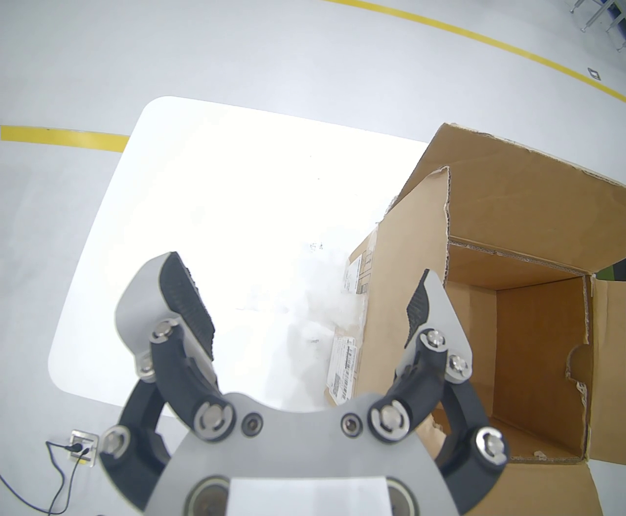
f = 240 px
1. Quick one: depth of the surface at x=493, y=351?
It's roughly 0.406 metres from the lens.
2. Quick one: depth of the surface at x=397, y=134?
It's roughly 1.284 metres from the lens.
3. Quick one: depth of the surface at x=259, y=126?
It's roughly 0.484 metres from the lens.
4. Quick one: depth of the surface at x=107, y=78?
It's roughly 1.222 metres from the lens.
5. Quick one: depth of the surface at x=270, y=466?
It's roughly 0.050 metres from the lens.
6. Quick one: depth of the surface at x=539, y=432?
It's roughly 0.291 metres from the lens.
